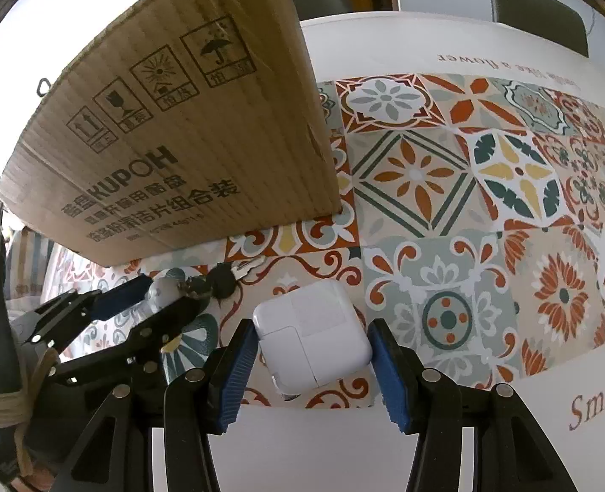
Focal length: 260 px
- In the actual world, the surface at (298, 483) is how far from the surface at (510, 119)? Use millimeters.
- approximately 325 mm
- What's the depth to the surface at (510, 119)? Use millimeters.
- approximately 164 mm
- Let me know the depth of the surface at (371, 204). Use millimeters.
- approximately 162 mm
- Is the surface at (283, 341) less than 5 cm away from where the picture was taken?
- nope
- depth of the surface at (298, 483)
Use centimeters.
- approximately 10.1 cm
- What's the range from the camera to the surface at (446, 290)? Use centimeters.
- approximately 12.7 cm
